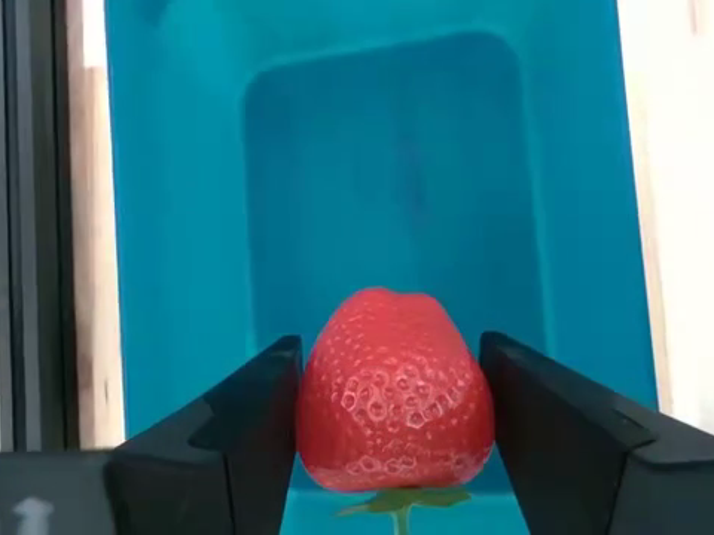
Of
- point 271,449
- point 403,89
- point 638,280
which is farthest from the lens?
point 403,89

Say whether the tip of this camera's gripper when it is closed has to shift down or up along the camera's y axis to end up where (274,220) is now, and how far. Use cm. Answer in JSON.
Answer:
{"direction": "up", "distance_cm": 3.8}

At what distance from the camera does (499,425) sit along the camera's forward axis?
94 mm

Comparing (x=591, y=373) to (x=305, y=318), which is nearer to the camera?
(x=591, y=373)

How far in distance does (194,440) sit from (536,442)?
0.054 meters

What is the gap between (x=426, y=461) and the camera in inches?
3.25

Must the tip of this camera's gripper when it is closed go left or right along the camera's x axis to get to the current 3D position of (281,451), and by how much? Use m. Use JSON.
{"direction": "left", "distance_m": 0.020}

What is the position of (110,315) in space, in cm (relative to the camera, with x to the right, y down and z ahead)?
(-10.2, 2.0, 19.6)

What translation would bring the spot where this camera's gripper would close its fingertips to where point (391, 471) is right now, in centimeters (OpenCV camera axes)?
(-0.1, 1.5, -2.7)

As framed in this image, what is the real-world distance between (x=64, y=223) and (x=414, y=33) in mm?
161

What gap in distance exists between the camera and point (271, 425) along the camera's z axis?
0.076 m

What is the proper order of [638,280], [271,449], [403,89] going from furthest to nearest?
1. [403,89]
2. [638,280]
3. [271,449]

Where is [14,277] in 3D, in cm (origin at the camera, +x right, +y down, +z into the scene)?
(-13.8, 0.4, 18.8)

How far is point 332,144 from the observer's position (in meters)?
0.182

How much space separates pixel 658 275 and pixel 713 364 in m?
0.033

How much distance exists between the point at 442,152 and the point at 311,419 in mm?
118

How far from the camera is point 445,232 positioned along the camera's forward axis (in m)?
0.173

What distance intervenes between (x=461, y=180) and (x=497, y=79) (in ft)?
0.123

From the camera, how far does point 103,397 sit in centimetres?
19.5

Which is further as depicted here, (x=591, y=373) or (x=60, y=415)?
(x=60, y=415)

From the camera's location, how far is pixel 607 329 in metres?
0.159

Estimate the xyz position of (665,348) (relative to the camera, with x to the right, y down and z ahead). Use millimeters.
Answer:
(101, 27, 159)

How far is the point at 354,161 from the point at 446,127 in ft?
0.116

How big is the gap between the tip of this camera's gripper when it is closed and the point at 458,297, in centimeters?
6.8

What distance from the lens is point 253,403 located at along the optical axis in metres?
0.072

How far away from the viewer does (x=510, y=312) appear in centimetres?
16.8

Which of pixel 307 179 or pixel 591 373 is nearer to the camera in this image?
pixel 591 373
